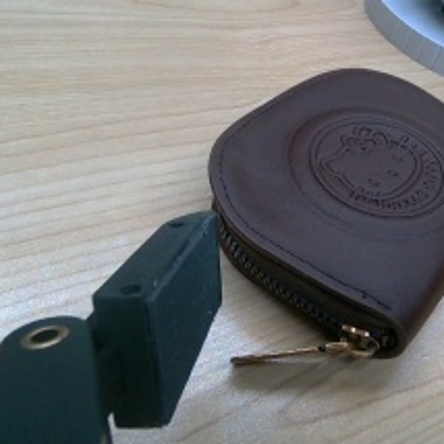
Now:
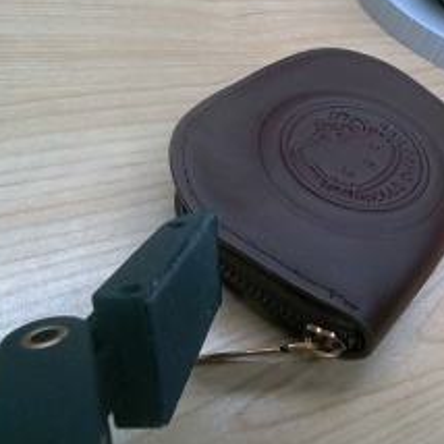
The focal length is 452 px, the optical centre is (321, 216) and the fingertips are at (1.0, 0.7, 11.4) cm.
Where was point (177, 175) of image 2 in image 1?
[217, 190]
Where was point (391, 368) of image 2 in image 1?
[422, 367]
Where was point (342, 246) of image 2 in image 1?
[372, 251]
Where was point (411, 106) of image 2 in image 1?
[430, 120]
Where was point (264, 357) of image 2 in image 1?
[302, 358]
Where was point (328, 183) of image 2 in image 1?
[356, 193]
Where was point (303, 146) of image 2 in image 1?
[331, 160]
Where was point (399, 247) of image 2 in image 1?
[425, 251]
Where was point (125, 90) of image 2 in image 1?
[160, 115]
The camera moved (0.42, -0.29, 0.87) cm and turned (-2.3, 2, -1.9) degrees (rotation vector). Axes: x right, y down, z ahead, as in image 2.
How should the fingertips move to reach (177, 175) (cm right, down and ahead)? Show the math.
Same point in image 1: (217, 190)
Lens distortion: small
Without the rotation = (217, 190) rotated by (2.3, -2, 1.9) degrees = (201, 168)
Disparity in x = 201 - 177 = 24 px
Pixels from centre = 201 - 321 = -120 px
Depth = (focal length * move right - pixels from centre * move ahead) / disparity = (452 * 0.42 - (-120) * 0.87) / 24 = (189.84 - (-104.4)) / 24 = 294.24 / 24 = 12.3 cm
Right of the camera = (x - centre x) * depth / focal length = (177 - 321) * 12.3 / 452 = -3.9 cm
Down from the camera = (y - centre y) * depth / focal length = (175 - 216) * 12.3 / 452 = -1.1 cm
Offset = (right, down, depth) - fingertips = (-3.9, -1.1, 12.3) - (1.0, 0.7, 11.4) = (-4.9, -1.8, 0.9) cm
Between the fingers? maybe
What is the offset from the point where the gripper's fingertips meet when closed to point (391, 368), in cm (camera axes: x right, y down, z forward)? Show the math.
Same point in image 1: (422, 367)
Lens distortion: small
Without the rotation = (422, 367) rotated by (2.3, -2, 1.9) degrees = (400, 349)
Disparity in y = 349 - 368 = -19 px
Pixels from centre = 349 - 216 = 133 px
Depth = (focal length * move down - pixels from centre * move ahead) / disparity = (452 * (-0.29) - 133 * 0.87) / (-19) = (-131.08 - 115.71) / (-19) = -246.79 / (-19) = 13.0 cm
Right of the camera = (x - centre x) * depth / focal length = (391 - 321) * 13.0 / 452 = 2.0 cm
Down from the camera = (y - centre y) * depth / focal length = (368 - 216) * 13.0 / 452 = 4.4 cm
Offset = (right, down, depth) - fingertips = (2.0, 4.4, 13.0) - (1.0, 0.7, 11.4) = (1.0, 3.7, 1.6) cm
Between the fingers? no
